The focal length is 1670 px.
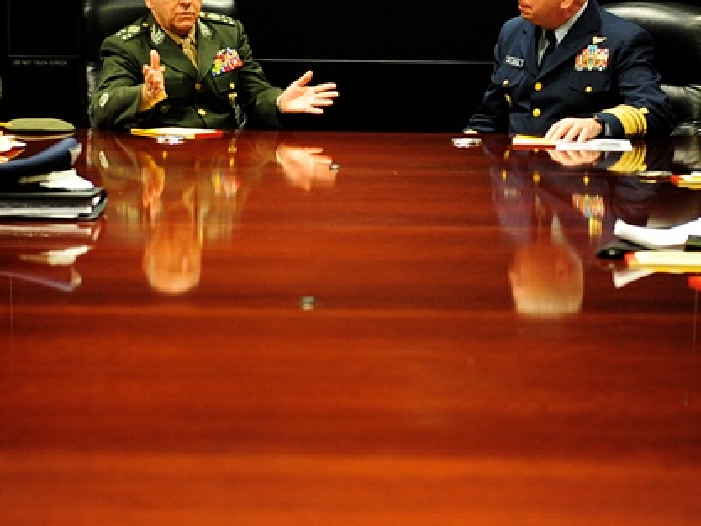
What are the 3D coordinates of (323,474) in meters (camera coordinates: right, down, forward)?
(-0.03, 0.20, 1.59)

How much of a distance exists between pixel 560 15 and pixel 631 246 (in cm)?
278

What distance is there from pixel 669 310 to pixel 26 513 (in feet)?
4.03

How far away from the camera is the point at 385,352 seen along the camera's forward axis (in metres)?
2.12

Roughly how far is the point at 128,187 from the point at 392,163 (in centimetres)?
89

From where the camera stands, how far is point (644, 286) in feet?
8.62

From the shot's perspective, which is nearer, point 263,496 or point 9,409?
point 263,496

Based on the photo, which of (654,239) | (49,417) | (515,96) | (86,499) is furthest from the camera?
(515,96)

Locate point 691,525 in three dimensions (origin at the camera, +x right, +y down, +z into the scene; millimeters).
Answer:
(293, 225, 1465)

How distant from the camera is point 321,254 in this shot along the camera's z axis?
2877 millimetres

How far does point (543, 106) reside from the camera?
5.58 meters

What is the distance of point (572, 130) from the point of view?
505 centimetres

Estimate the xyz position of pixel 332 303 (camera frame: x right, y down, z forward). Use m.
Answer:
(-0.03, 0.06, 2.44)

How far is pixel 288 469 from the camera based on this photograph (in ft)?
5.27

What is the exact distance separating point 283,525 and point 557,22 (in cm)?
433

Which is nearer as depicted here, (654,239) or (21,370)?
(21,370)

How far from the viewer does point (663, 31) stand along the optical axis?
570 cm

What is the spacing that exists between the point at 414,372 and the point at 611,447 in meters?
0.36

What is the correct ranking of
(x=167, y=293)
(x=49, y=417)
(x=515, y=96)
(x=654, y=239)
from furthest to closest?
(x=515, y=96)
(x=654, y=239)
(x=167, y=293)
(x=49, y=417)

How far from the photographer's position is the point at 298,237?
306cm

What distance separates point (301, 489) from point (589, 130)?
11.9 ft

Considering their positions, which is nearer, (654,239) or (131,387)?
(131,387)

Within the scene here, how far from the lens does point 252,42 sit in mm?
7692
